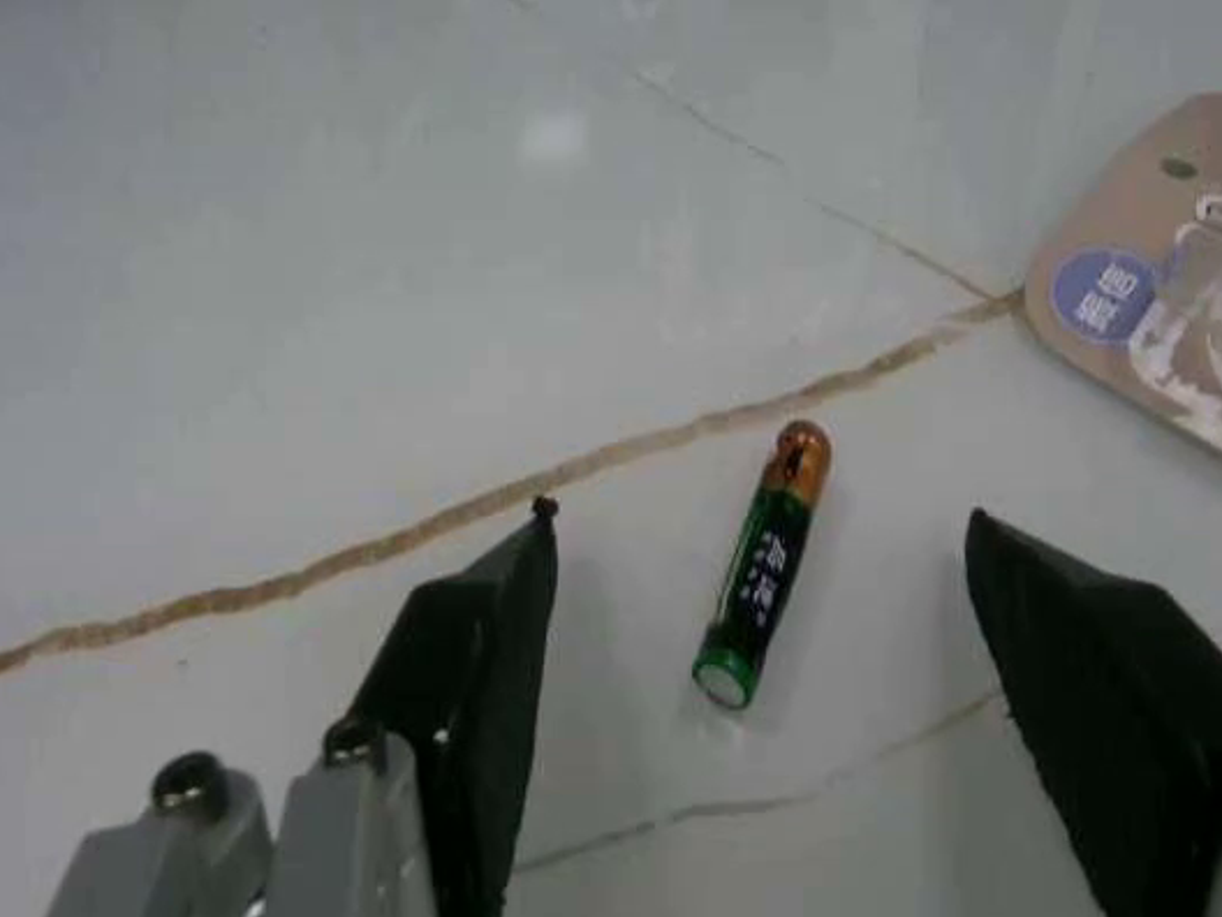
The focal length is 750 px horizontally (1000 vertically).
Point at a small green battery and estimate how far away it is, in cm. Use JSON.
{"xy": [757, 589], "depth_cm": 11.9}
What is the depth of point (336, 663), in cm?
12.6
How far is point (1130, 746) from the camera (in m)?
0.09
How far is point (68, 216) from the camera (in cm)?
20.3
